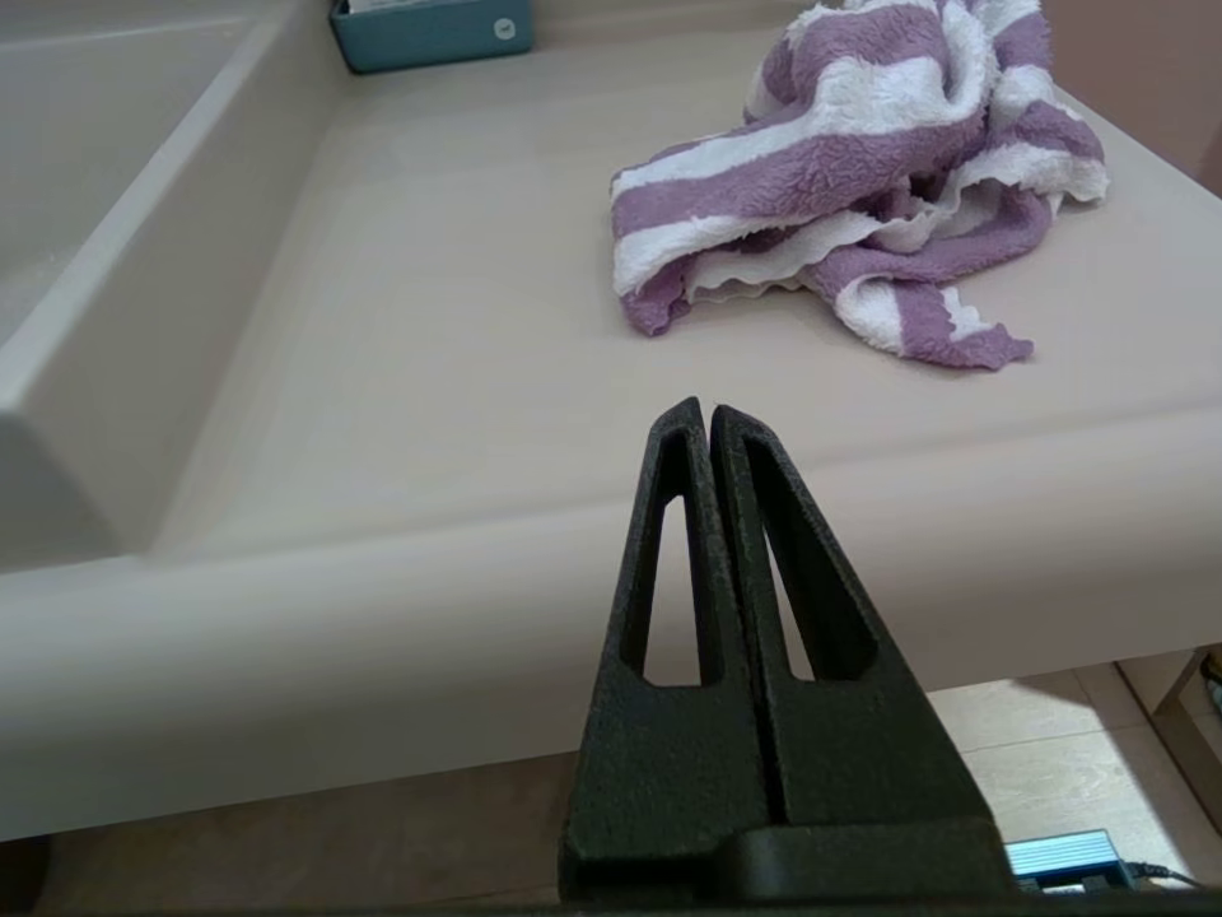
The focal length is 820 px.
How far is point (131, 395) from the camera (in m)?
0.231
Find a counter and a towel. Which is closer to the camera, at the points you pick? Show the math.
Counter: pixel (448, 319), depth ≈ 28.8 cm
Towel: pixel (854, 167), depth ≈ 25.8 cm
Compare the depths: 25.8 < 28.8
Closer: towel
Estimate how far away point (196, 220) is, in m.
0.281
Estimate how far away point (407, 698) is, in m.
0.216
